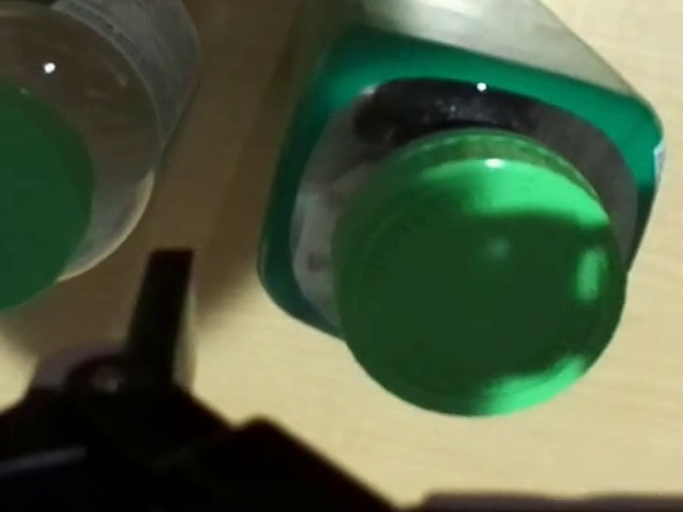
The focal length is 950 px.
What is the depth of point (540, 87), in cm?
20.2
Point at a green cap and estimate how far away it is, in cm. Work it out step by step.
Pixel: (480, 270)
Opposite edges: (335, 283), (623, 261)
Span in the image = sqrt((623 - 335)^2 + (283 - 261)^2) = 289 px
True span ≈ 5.2 cm
Depth = focal length * true span / span in the image = 950 * 5.2 / 289 = 17.1 cm
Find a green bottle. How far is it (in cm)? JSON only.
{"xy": [468, 166], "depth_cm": 17.1}
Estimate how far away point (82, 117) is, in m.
0.24
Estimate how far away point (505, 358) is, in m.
0.18
